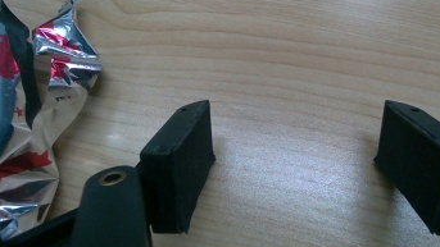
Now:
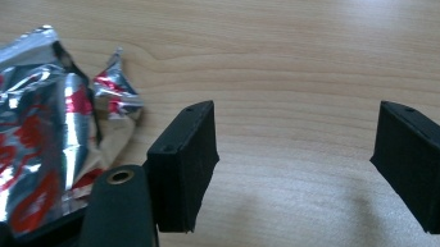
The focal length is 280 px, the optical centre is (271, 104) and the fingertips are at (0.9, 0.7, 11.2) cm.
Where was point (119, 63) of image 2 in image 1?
[73, 12]
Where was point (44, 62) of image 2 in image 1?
out of view
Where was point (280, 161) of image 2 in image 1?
[274, 153]
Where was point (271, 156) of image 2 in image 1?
[263, 146]
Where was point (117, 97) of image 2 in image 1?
[66, 57]
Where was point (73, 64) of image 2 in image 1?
[8, 8]
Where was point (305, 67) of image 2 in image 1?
[310, 37]
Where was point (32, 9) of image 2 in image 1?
out of view
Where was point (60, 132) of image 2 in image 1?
out of view
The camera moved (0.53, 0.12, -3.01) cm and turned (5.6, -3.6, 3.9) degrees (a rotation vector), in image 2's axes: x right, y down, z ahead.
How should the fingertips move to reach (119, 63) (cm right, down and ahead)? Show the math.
In image 1: (73, 12)
Lens distortion: small
With the camera's turn undone = (73, 12) rotated by (-5.6, 3.6, -3.9) degrees = (98, 57)
Disparity in x = 98 - 119 = -21 px
Pixels from centre = 98 - 271 = -173 px
Depth = (focal length × move right - pixels from centre × move ahead) / disparity = (280 × 0.53 - (-173) × (-3.01)) / (-21) = (148.4 - 520.73) / (-21) = -372.33 / (-21) = 17.7 cm
Right of the camera = (x - centre x) × depth / focal length = (119 - 271) × 17.7 / 280 = -9.6 cm
Down from the camera = (y - centre y) × depth / focal length = (63 - 104) × 17.7 / 280 = -2.6 cm
Offset = (right, down, depth) - fingertips = (-9.6, -2.6, 17.7) - (0.9, 0.7, 11.2) = (-10.5, -3.3, 6.5) cm
Is that point where the fingertips would close? no
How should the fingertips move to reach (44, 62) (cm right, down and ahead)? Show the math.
In image 1: out of view, so can't triangulate
Estimated depth ≈ 13.6 cm
Right of the camera ≈ -11.2 cm
Down from the camera ≈ -2.1 cm
Offset = (right, down, depth) - fingertips = (-11.2, -2.1, 13.6) - (0.9, 0.7, 11.2) = (-12.1, -2.8, 2.4) cm
Is that point where the fingertips would close? no
